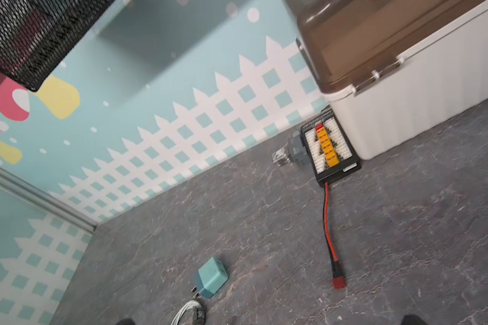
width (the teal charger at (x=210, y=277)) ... 56 mm
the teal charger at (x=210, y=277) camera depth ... 402 mm
